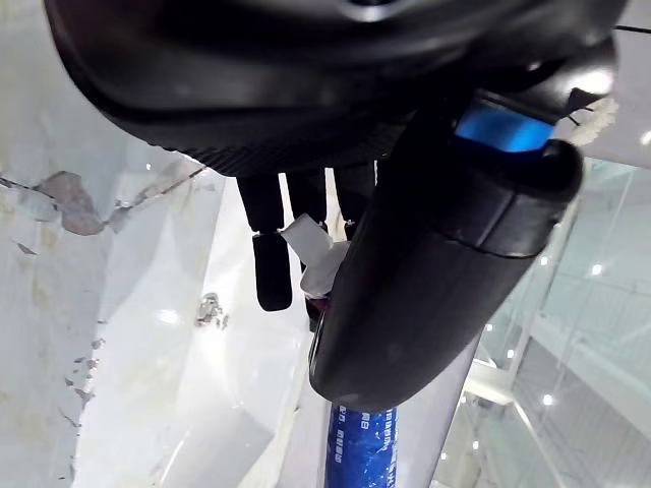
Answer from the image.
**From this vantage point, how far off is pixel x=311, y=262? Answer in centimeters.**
Approx. 11.5 cm

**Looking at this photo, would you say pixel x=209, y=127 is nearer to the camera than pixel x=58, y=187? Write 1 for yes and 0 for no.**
1

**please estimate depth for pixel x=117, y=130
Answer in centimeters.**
Approx. 16.0 cm

